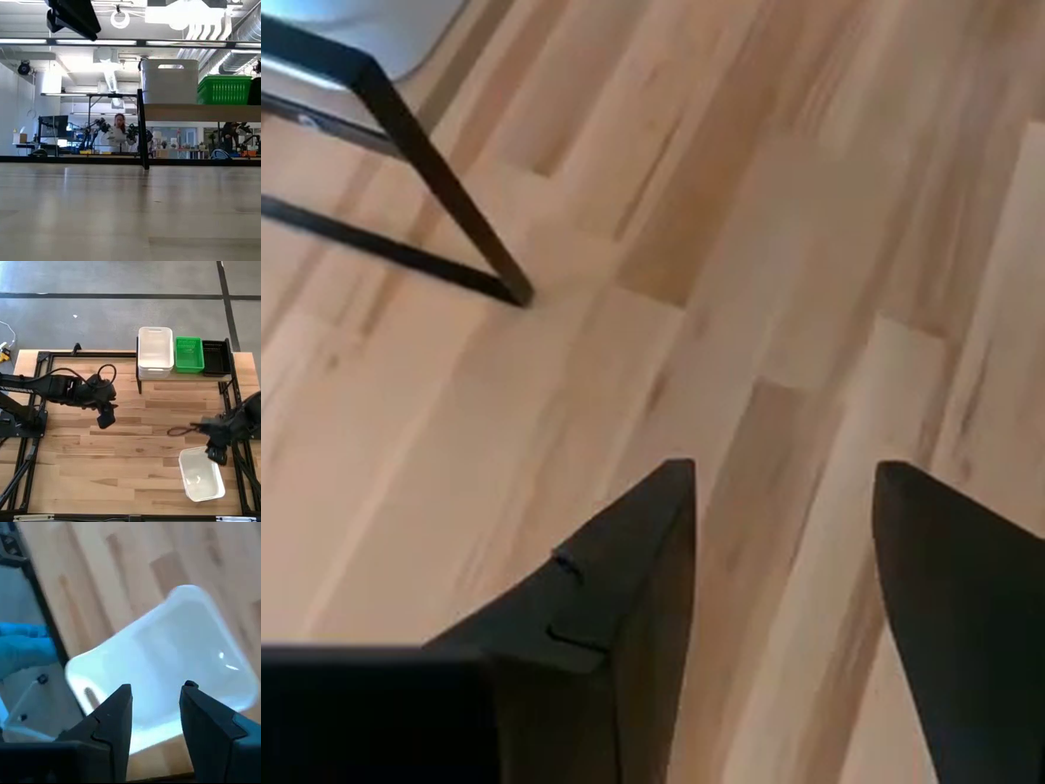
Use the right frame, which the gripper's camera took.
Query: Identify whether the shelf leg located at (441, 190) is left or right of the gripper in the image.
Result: left
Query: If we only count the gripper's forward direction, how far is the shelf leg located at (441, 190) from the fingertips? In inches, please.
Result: 6.7 in
